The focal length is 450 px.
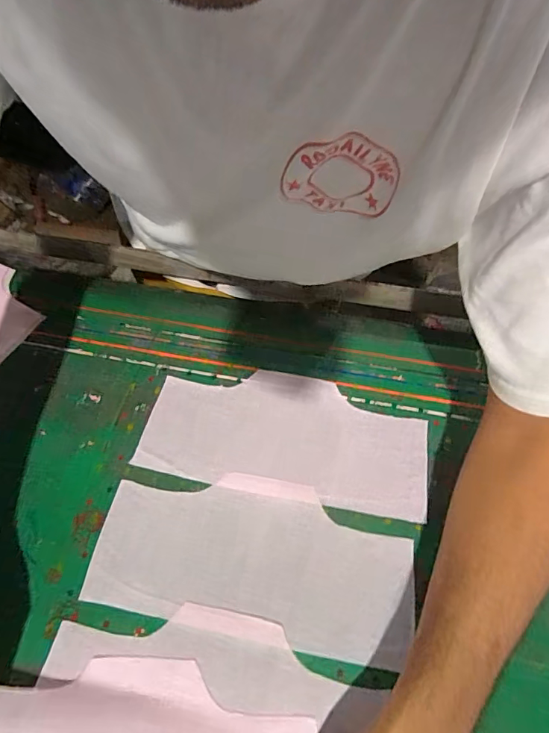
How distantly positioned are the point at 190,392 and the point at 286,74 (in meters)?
0.345

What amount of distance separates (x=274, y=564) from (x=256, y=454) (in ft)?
0.352

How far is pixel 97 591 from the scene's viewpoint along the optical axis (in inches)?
15.68

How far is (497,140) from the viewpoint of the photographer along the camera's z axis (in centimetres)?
22.0

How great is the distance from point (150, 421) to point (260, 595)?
8.26 inches

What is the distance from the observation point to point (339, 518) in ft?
1.426

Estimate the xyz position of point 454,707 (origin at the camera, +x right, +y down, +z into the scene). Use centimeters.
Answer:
(11.5, 21.9, 28.6)

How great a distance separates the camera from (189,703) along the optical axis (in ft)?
1.162

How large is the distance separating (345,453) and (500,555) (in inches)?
7.31

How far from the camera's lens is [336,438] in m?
0.477

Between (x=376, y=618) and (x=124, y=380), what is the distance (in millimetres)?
356

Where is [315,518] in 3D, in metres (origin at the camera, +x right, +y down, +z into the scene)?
(0.039, 0.147, 0.434)

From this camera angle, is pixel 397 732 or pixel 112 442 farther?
pixel 112 442

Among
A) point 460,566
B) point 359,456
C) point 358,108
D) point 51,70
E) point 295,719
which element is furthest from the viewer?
point 359,456

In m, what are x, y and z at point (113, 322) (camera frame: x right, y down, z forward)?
(-0.200, -0.054, 0.554)

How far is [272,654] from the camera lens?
1.245ft

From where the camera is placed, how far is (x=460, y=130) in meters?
0.226

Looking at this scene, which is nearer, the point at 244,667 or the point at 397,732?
the point at 397,732

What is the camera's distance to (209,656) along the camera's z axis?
0.376 meters

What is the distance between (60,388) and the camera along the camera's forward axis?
50.9 cm

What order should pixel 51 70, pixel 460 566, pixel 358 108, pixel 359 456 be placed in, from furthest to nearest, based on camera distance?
pixel 359 456, pixel 460 566, pixel 51 70, pixel 358 108

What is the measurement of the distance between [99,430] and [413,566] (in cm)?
34.6

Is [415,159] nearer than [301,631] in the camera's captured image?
Yes
